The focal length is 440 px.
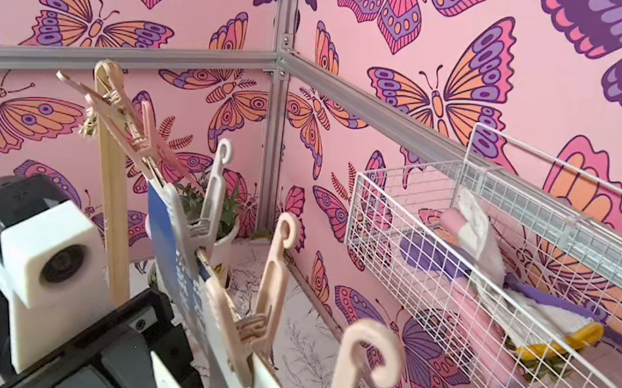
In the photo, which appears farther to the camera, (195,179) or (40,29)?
(195,179)

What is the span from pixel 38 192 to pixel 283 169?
829 millimetres

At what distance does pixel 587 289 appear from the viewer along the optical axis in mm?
453

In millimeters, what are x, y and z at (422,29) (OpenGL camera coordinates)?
(149, 208, -602)

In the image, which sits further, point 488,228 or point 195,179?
point 195,179

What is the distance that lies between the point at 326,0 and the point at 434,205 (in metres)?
0.406

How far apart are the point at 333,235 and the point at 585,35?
0.517 m

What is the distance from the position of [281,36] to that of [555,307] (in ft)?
2.314

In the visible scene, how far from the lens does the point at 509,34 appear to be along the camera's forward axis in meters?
0.497

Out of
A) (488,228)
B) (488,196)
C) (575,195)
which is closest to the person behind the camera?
(488,228)

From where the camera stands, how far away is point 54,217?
0.567ft

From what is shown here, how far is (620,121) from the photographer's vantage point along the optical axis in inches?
16.28

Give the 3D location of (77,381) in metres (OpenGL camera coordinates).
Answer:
(-0.101, -0.076, -0.187)

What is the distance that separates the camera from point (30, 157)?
778 mm

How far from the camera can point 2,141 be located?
74.6 centimetres

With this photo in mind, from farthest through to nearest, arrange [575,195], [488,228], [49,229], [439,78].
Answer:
[439,78]
[575,195]
[488,228]
[49,229]

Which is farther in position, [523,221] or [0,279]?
[523,221]

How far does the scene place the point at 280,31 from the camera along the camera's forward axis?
89.3 centimetres

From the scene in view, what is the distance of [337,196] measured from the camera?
824 millimetres

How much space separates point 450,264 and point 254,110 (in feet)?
2.086

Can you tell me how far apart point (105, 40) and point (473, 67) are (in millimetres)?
609

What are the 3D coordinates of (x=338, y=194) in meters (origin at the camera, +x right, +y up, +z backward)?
(0.048, -0.001, -0.823)

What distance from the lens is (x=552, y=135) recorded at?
46.8cm
